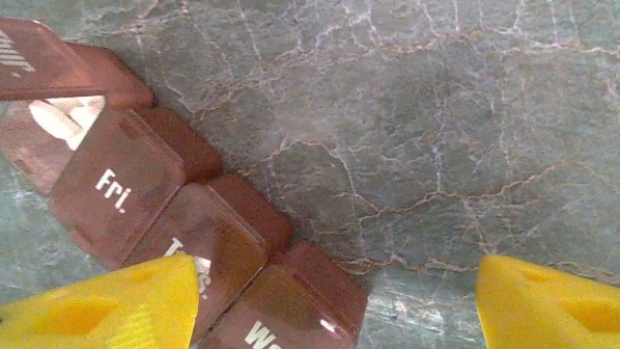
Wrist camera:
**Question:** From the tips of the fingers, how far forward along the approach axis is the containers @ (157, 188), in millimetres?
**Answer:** 16

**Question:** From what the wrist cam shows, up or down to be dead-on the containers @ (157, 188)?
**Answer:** up

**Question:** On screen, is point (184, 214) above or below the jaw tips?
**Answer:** Above.

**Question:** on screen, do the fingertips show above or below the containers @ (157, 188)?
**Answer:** Below.

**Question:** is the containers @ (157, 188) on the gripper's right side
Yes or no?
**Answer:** No.

